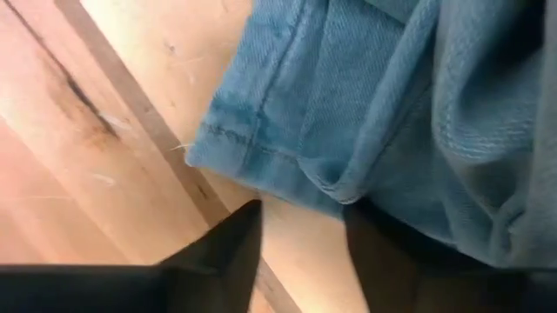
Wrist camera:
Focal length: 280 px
### Current distance from fingertips to the blue fabric at pixel x=376, y=103? [cm]
The gap is 5 centimeters.

